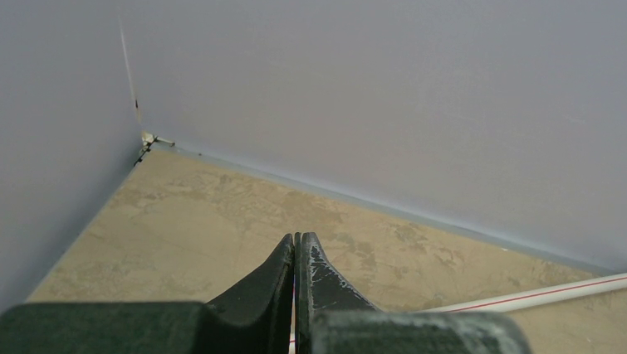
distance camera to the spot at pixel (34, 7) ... 392 mm
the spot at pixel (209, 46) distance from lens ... 526 mm
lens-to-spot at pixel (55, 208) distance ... 507 mm
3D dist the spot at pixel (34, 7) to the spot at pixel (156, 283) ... 359 mm
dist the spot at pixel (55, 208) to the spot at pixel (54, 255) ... 68 mm
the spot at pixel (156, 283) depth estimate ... 498 mm
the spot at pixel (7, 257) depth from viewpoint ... 445 mm
